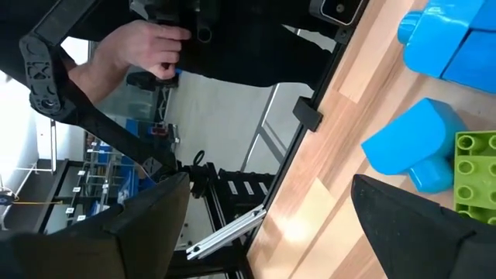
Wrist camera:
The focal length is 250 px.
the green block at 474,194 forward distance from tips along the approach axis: 4 cm.
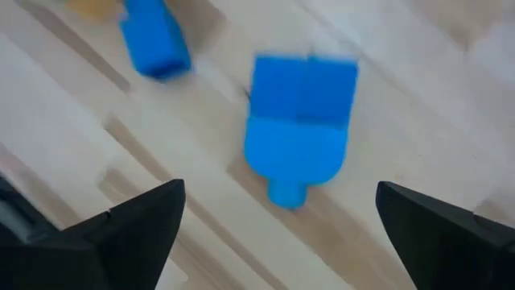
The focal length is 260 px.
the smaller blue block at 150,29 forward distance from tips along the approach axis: 9 cm.
